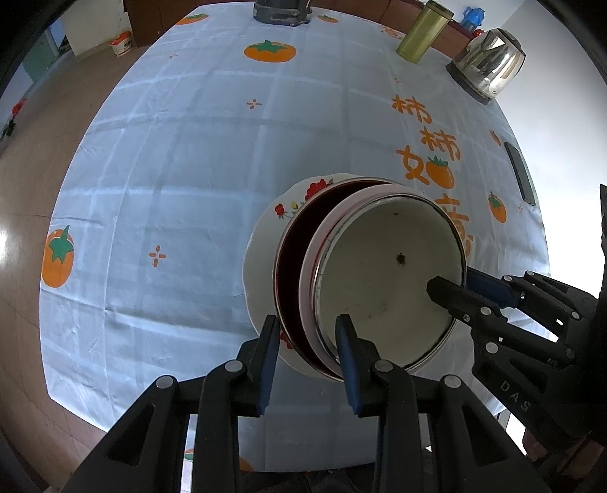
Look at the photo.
1. Is point (288, 373) nearer the camera than point (483, 254) is?
A. No
B. Yes
B
2. Please tell me the depth of point (120, 273) as seen from the camera.
A. 283 mm
B. 188 mm
B
3. Is point (272, 398) or is point (469, 171) the farther one from the camera?
A. point (469, 171)
B. point (272, 398)
A
4. Of the two, point (442, 159) and point (115, 311), which one is farther back?
A. point (115, 311)
B. point (442, 159)
B
5. What is the Euclidean distance between point (469, 171) and point (442, 159)?
A. 65 mm
B. 130 mm
A
